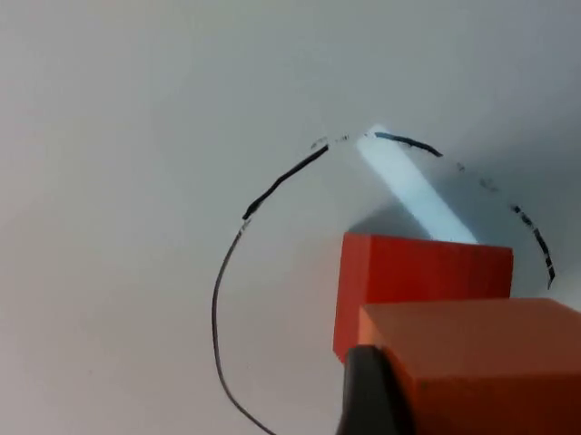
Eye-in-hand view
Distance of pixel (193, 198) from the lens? 23.3 cm.
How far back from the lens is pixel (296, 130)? 23.6 cm.
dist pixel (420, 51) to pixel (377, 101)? 2.9 cm.
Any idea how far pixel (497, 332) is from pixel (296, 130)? 14.0 cm.
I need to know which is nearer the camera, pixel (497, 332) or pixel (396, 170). Pixel (497, 332).
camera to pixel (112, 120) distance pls 23.2 cm.
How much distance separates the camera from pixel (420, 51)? 24.1 cm.
